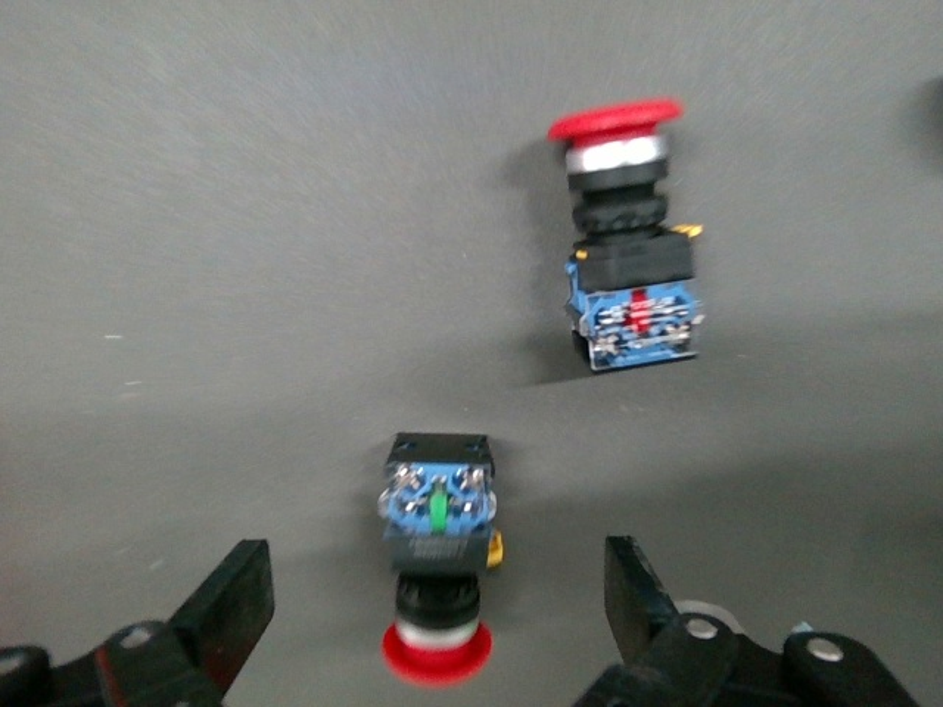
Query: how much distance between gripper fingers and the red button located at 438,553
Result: The straight-line distance between the gripper tips and the red button located at 438,553 is 0.7 in.
